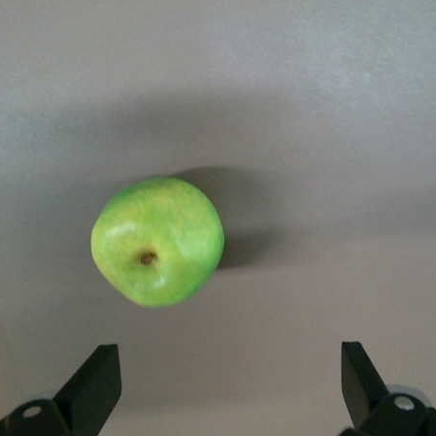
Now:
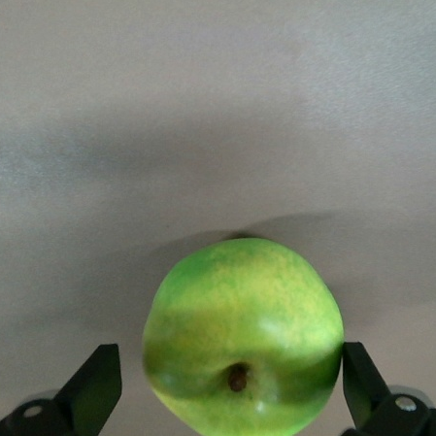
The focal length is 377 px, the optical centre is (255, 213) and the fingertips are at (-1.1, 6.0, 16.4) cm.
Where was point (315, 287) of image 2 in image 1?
[198, 206]
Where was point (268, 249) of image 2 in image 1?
[174, 182]
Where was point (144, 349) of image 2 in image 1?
[91, 239]
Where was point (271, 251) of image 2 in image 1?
[175, 184]
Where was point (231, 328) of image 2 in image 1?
[139, 223]
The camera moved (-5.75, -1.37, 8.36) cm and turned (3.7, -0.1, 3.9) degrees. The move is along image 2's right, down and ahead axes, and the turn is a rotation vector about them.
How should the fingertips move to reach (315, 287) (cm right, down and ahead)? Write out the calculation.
In image 1: (198, 206)
Lens distortion: small
Corrected for the turn = (198, 206) rotated by (-3.7, 0.1, -3.9) degrees = (199, 234)
Shift in x = 199 - 315 = -116 px
Pixels from centre = 199 - 255 = -56 px
Depth = (focal length * move right - pixels from centre * move ahead) / shift = (377 * (-5.75) - (-56) * 8.36) / (-116) = (-2167.75 - (-468.16)) / (-116) = -1699.59 / (-116) = 14.7 cm
Right of the camera = (x - centre x) * depth / focal length = (315 - 255) * 14.7 / 377 = 2.3 cm
Down from the camera = (y - centre y) * depth / focal length = (287 - 213) * 14.7 / 377 = 2.9 cm
Offset = (right, down, depth) - fingertips = (2.3, 2.9, 14.7) - (-1.1, 6.0, 16.4) = (3.4, -3.1, -1.7) cm
Would closing now pinch that exact spot? no
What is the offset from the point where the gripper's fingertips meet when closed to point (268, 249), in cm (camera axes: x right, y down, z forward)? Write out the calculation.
In image 1: (174, 182)
Lens distortion: small
Corrected for the turn = (174, 182) rotated by (-3.7, 0.1, -3.9) degrees = (174, 212)
Shift in x = 174 - 268 = -94 px
Pixels from centre = 174 - 255 = -81 px
Depth = (focal length * move right - pixels from centre * move ahead) / shift = (377 * (-5.75) - (-81) * 8.36) / (-94) = (-2167.75 - (-677.16)) / (-94) = -1490.59 / (-94) = 15.9 cm
Right of the camera = (x - centre x) * depth / focal length = (268 - 255) * 15.9 / 377 = 0.5 cm
Down from the camera = (y - centre y) * depth / focal length = (249 - 213) * 15.9 / 377 = 1.5 cm
Offset = (right, down, depth) - fingertips = (0.5, 1.5, 15.9) - (-1.1, 6.0, 16.4) = (1.6, -4.5, -0.5) cm
Would closing now pinch that exact spot? no
